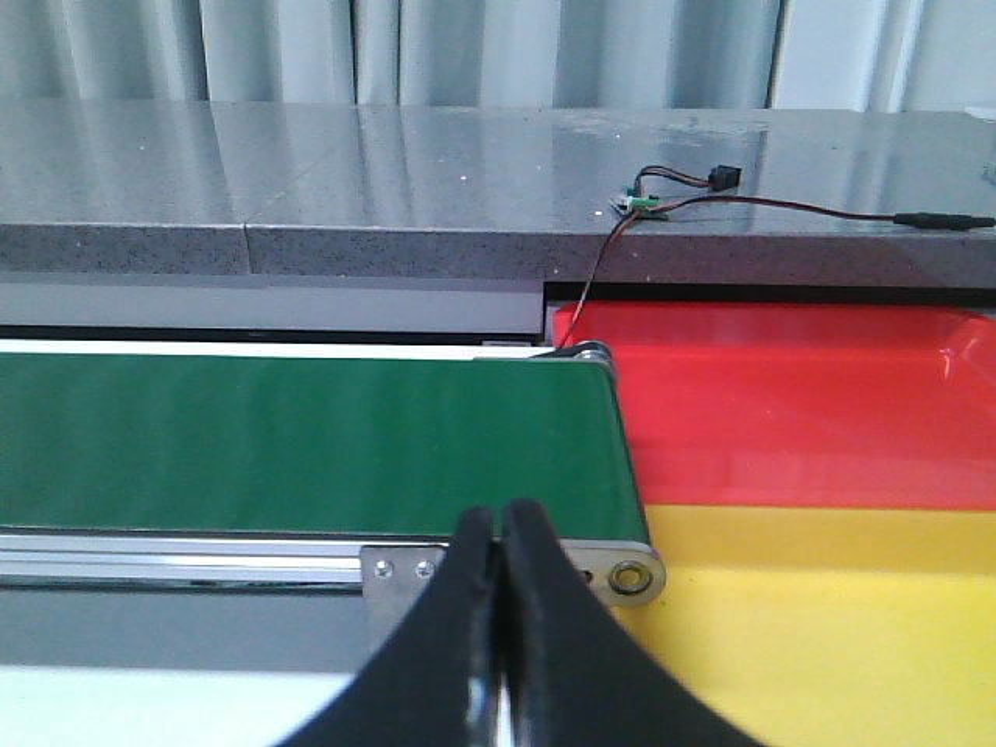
Operator: From the tips of the fingers, how far is it to the red tray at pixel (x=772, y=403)?
Robot: 44.3 cm.
